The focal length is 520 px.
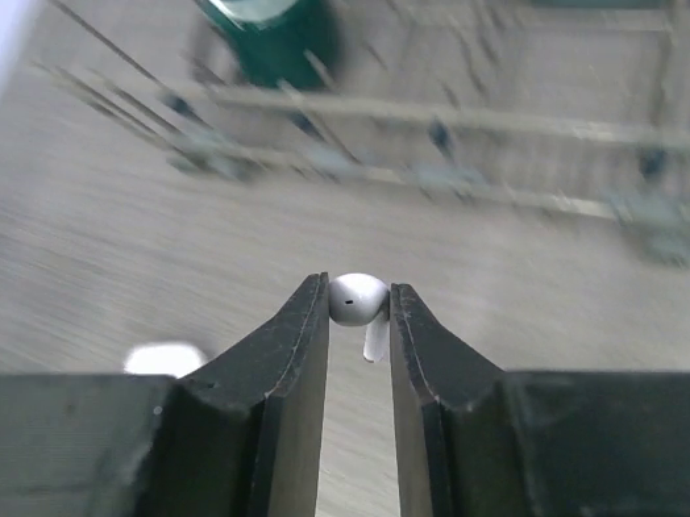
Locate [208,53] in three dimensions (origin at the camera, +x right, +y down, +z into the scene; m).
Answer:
(-0.132, -0.199, 0.495)

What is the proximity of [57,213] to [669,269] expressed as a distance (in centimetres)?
53.7

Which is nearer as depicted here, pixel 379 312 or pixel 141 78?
pixel 379 312

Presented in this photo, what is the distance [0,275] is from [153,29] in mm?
297

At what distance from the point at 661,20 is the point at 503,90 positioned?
112mm

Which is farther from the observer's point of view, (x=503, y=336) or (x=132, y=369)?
(x=132, y=369)

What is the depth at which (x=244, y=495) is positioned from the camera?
2.52 inches

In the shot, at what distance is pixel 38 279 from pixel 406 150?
0.381 m

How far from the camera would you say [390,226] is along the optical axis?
1.254ft

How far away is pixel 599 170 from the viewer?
0.331 m

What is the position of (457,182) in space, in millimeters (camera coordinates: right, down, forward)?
(66, -45, 299)

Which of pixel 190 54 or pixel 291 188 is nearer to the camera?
pixel 291 188

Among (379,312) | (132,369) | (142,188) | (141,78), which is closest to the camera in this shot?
(379,312)

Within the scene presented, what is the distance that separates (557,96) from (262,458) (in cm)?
35.7

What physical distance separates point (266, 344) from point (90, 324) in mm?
436

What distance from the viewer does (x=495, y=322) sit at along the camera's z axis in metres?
0.338

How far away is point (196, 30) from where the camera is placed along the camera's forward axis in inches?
20.02

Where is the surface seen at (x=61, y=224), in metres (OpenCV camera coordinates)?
(-0.281, -0.034, 0.519)

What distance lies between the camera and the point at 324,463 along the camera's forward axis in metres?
0.363

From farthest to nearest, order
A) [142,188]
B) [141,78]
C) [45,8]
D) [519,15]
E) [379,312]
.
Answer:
[45,8]
[141,78]
[142,188]
[519,15]
[379,312]

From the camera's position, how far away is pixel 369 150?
401 mm

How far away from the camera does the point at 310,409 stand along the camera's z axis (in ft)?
0.388

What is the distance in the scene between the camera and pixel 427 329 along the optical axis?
105 mm
